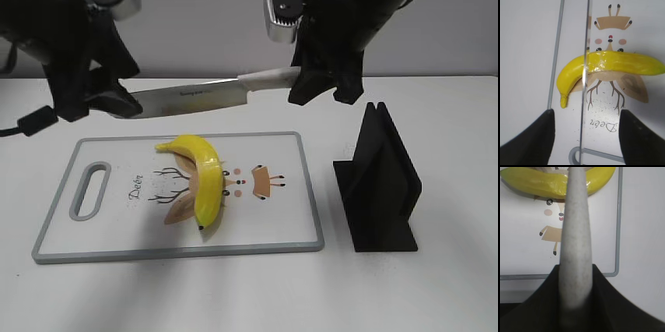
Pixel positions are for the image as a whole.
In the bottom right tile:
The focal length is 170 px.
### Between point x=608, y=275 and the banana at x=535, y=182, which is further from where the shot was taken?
Point x=608, y=275

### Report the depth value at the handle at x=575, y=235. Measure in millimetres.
98 millimetres

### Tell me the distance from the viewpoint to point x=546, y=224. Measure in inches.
10.7 inches

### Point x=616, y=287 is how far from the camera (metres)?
0.316 metres

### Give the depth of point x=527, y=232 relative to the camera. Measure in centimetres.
26.5 centimetres

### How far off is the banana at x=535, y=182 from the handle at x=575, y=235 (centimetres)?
17.3 centimetres

